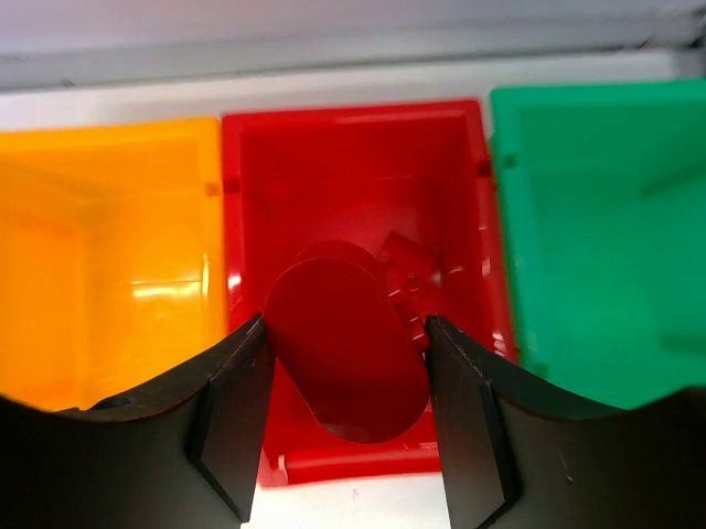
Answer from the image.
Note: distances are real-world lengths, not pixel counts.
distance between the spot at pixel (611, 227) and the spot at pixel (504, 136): 12.8 centimetres
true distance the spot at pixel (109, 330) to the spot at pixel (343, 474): 16.0 centimetres
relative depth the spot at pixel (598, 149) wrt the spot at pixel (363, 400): 11.5 centimetres
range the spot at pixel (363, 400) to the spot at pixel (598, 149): 20.6 centimetres
